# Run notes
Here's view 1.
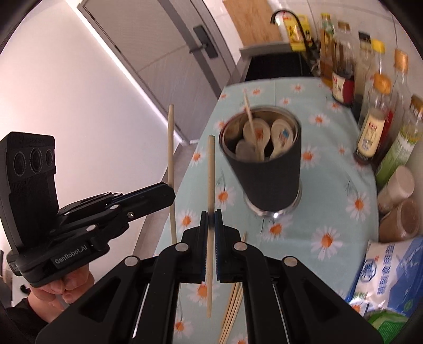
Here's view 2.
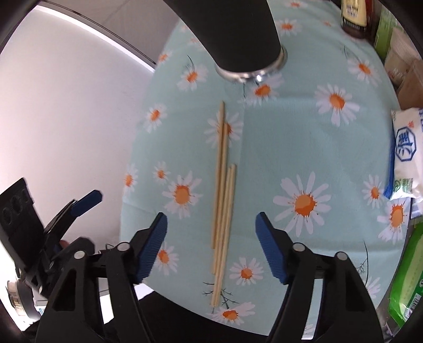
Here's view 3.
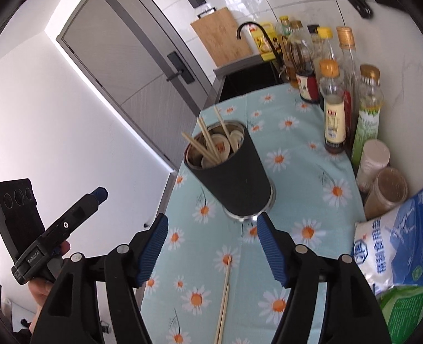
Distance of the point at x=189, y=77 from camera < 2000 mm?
yes
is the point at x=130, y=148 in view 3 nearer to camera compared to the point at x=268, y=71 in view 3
no
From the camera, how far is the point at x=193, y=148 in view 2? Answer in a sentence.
Its depth is about 223 mm.
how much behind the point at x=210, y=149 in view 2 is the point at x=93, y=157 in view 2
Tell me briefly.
Around 892 mm, I think.
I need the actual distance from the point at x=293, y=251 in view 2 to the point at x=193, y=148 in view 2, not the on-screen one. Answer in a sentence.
That's roughly 184 mm.
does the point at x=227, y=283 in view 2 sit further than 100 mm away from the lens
yes
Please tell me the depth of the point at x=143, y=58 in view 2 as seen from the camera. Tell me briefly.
About 1219 mm from the camera.
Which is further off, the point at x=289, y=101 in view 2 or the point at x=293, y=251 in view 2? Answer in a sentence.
That would be the point at x=289, y=101 in view 2.
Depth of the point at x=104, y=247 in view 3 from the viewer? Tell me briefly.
About 1138 mm from the camera.
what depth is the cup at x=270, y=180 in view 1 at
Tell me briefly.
Approximately 188 mm.
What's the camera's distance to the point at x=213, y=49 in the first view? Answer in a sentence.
The depth is 867 mm.
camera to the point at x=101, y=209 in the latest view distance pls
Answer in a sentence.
The point at x=101, y=209 in the latest view sits about 1214 mm away.
